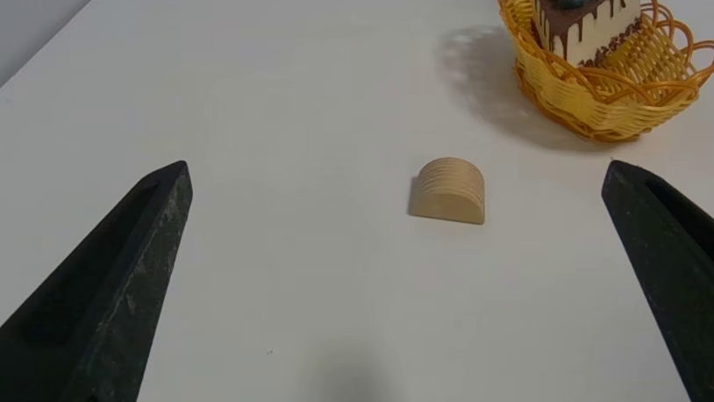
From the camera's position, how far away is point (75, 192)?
0.979ft

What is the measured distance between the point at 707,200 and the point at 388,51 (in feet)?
0.786

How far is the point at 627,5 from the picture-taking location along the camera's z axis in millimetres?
362

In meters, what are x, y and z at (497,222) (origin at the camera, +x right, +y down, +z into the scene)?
(0.071, 0.011, 0.288)

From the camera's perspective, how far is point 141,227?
98mm

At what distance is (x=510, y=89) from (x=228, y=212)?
0.717ft

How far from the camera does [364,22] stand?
477 millimetres

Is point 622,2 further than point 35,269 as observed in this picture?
Yes

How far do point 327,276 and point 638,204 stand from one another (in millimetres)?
166

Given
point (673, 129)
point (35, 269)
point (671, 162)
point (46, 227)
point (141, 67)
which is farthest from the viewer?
point (141, 67)

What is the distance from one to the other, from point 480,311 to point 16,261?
0.214 meters

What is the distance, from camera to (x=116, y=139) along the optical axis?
33.6 cm

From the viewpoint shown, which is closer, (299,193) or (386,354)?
(386,354)

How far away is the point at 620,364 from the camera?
0.746ft

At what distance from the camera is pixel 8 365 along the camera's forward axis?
7.0 centimetres

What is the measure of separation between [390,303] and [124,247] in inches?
6.61

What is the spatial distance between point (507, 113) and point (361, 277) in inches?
6.81

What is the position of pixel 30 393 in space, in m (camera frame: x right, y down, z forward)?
(-0.039, 0.023, 0.067)

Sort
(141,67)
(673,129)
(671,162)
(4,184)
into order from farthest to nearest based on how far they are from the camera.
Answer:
(141,67), (673,129), (671,162), (4,184)

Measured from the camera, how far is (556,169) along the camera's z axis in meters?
0.324

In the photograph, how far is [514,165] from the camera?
32.7cm

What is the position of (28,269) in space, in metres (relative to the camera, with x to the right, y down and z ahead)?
(-0.151, 0.032, 0.258)

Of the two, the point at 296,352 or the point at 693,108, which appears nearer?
the point at 296,352
